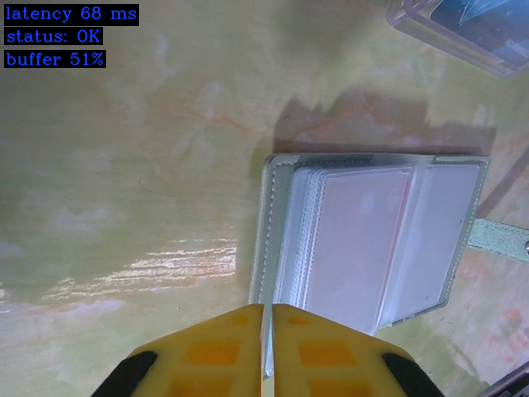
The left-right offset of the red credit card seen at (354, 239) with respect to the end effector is 3.7 centimeters to the right.
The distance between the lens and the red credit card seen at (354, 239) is 14.1 centimeters.
